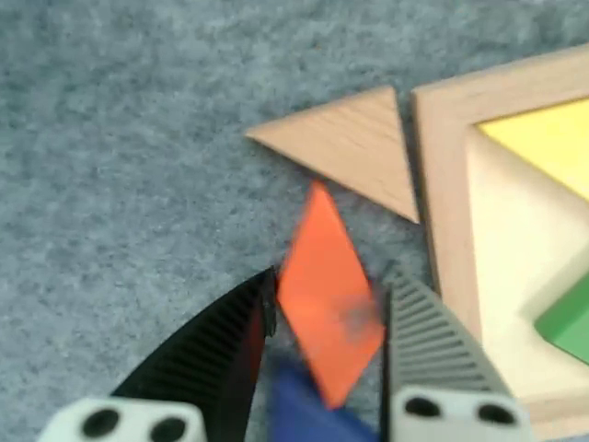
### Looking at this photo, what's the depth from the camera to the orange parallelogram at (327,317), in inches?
Its depth is about 4.7 in.

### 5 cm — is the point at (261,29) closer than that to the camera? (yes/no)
no

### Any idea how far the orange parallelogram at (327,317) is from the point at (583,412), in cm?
The distance is about 9.0 cm.

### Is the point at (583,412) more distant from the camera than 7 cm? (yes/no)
yes

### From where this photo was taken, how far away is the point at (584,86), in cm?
About 8.9 cm from the camera.

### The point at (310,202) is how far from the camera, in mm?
The point at (310,202) sits about 110 mm away.

